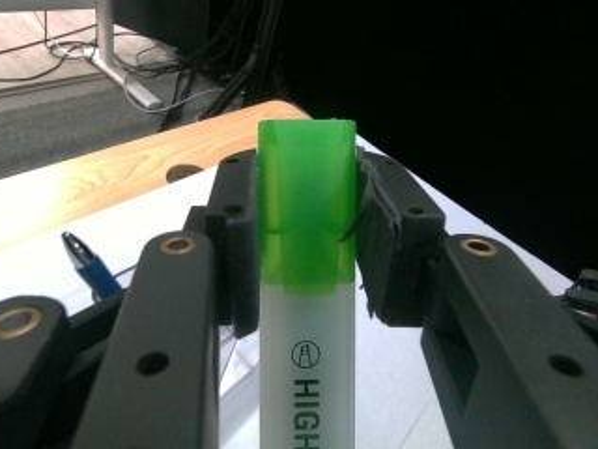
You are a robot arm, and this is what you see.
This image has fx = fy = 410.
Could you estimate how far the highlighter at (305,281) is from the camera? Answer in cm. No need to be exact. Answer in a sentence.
The highlighter at (305,281) is at a depth of 10 centimeters.
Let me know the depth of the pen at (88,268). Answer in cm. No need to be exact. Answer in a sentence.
The depth of the pen at (88,268) is 17 centimeters.
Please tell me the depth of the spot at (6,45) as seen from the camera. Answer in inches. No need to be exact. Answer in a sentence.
The depth of the spot at (6,45) is 64 inches.
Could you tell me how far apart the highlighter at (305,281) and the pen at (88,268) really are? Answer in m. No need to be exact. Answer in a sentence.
Going straight from the highlighter at (305,281) to the pen at (88,268) covers 0.12 meters.
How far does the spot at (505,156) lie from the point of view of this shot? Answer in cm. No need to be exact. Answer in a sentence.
The spot at (505,156) appears at a camera distance of 107 centimeters.
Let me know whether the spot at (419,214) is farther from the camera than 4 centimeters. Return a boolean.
True
